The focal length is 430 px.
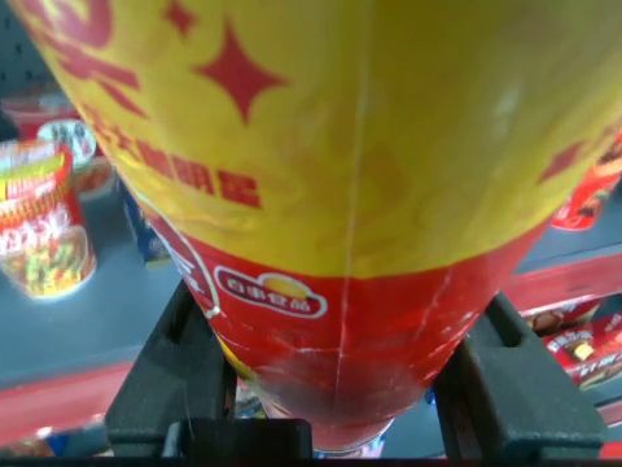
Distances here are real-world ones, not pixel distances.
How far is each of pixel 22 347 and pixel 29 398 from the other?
0.126 ft

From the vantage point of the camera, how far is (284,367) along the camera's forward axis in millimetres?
69

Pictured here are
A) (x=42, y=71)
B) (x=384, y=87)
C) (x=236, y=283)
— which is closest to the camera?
(x=384, y=87)

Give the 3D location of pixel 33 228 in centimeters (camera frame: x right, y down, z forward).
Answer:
(-19.5, -0.3, 28.8)

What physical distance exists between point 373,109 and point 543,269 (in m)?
0.410

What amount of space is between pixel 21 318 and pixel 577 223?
1.650 ft

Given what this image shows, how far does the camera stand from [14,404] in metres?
0.288

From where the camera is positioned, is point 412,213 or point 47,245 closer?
point 412,213

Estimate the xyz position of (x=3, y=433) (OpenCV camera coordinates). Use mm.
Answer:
(-223, 145, 292)

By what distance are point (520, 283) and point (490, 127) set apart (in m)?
0.390

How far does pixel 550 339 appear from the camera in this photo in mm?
688

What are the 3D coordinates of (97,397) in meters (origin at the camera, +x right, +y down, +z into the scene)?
(-0.157, 0.121, 0.303)

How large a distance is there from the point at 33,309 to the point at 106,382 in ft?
0.308

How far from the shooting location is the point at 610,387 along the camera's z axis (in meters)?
0.744

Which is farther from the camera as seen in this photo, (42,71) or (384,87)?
(42,71)

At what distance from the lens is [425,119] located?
33 millimetres

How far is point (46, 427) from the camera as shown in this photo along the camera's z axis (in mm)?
300

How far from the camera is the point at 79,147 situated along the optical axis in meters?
0.393

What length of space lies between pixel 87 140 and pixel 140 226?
0.120 m

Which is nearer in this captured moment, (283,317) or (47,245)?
(283,317)

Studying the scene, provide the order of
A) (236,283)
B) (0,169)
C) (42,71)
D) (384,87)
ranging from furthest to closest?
(42,71) > (0,169) > (236,283) > (384,87)

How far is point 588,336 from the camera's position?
2.264 feet

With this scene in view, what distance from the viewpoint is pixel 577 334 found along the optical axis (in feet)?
2.275
